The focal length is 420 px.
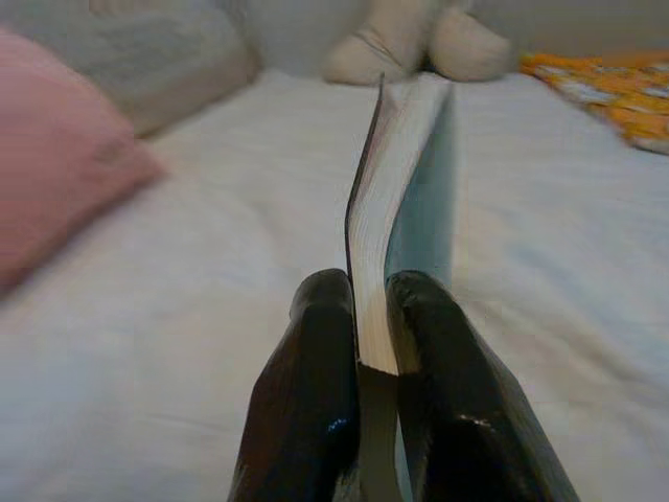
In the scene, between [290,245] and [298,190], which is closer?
[290,245]

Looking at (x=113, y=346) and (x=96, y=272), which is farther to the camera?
(x=96, y=272)

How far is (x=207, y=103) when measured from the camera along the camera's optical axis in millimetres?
961

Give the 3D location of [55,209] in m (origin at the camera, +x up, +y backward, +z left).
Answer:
(0.039, -0.414, 0.271)

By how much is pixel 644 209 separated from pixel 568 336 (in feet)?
0.900

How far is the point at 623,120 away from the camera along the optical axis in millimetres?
724

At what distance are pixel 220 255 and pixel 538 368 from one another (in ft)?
0.938

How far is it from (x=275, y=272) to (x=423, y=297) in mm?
314

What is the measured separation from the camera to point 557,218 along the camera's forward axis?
46.1 cm

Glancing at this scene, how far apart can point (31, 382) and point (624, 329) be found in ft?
1.389

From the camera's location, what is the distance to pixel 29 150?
395mm

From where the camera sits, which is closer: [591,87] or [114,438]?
[114,438]

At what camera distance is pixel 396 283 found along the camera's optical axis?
0.276ft

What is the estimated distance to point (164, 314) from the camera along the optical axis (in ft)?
1.127

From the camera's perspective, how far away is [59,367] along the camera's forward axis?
1.007 ft

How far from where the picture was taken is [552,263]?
15.04 inches

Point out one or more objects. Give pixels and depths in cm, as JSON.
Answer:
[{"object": "thin book", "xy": [402, 188], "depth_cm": 10.9}]

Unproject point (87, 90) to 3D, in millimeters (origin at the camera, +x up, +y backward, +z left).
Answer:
(186, -495, 288)
